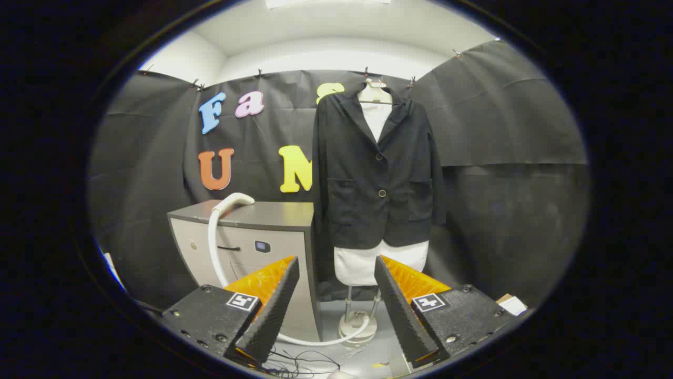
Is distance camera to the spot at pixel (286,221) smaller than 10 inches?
No

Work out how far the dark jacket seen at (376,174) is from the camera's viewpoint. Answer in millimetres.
~506 millimetres

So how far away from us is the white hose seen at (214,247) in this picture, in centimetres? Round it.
~31 centimetres

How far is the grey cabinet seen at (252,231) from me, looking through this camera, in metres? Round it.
~0.39 metres

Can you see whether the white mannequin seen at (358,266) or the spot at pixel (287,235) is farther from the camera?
The white mannequin seen at (358,266)

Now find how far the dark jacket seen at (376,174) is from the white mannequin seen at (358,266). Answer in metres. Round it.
~0.33 metres

